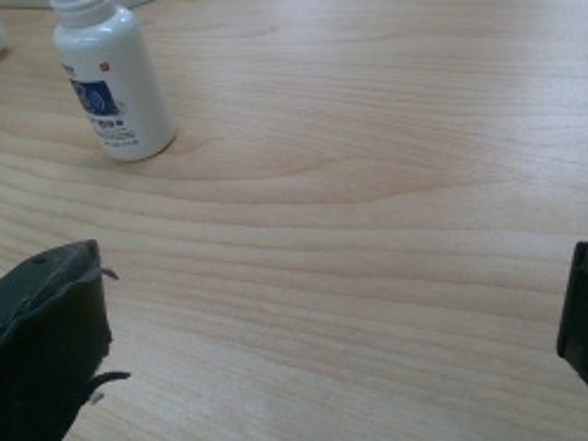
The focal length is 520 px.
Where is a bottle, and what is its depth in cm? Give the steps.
Pixel: (110, 72)
Edge pixels: (62, 67), (143, 39)
Span in pixels = sqrt((143 - 62)**2 + (67 - 39)**2) = 86 px
Physical span ~ 2.9 cm
Distance = focal length * physical span / span in pixels = 520 * 2.9 / 86 = 17.5 cm
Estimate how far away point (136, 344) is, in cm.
14.3
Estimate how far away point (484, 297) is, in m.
0.14
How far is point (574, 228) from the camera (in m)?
0.15
